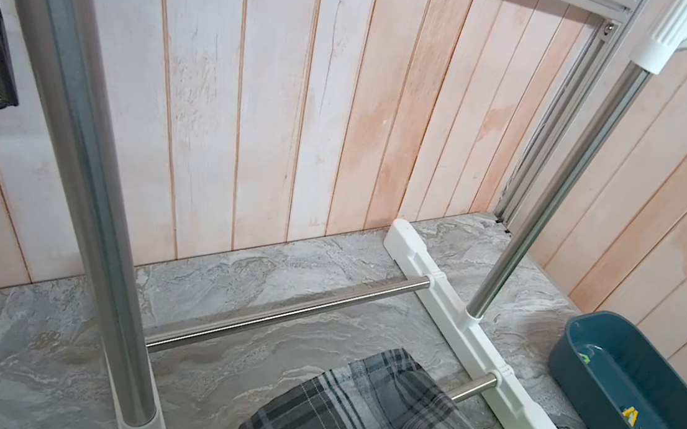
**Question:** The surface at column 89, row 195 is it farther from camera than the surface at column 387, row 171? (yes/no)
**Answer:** No

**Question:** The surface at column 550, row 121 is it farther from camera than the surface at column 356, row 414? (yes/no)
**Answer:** Yes

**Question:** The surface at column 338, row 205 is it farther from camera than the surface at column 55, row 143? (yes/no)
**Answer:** Yes

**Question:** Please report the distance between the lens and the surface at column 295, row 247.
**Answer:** 59.5 centimetres

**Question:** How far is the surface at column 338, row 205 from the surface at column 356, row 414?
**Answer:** 40.9 centimetres

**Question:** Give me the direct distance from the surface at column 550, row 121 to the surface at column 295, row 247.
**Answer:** 48.7 centimetres

